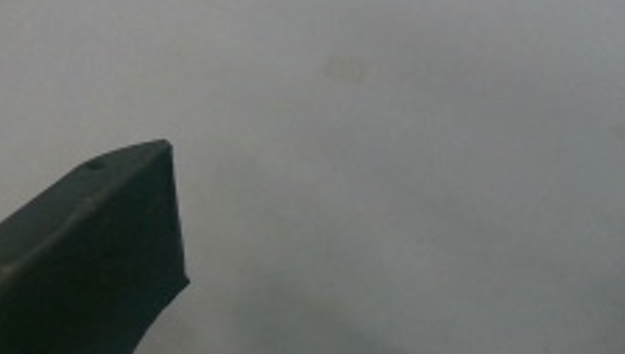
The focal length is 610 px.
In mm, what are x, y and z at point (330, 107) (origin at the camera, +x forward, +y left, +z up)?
(125, -4, 14)

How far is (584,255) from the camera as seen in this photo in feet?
0.34

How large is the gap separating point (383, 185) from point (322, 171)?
1.2cm

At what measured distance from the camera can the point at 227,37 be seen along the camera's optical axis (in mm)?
137

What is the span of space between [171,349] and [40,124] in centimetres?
5.8

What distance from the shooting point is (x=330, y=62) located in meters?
0.13

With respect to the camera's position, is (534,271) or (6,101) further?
(6,101)

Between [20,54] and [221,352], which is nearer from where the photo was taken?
[221,352]

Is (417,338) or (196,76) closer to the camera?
(417,338)

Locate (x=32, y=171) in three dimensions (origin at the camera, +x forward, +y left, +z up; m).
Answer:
(0.133, 0.055, 0.002)

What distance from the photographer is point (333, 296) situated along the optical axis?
0.11 meters

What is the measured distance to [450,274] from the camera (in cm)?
10.7

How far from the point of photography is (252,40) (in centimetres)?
13.6

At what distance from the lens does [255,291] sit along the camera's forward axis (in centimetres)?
11.3

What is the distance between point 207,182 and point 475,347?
59 millimetres

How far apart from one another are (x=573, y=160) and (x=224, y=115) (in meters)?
0.07

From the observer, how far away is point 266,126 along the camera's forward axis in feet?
0.41

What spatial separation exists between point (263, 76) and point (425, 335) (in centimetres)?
6.3

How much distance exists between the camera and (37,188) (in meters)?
0.13

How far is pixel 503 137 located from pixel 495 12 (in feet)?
0.10

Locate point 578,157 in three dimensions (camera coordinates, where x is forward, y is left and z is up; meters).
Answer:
(0.110, -0.051, 0.003)
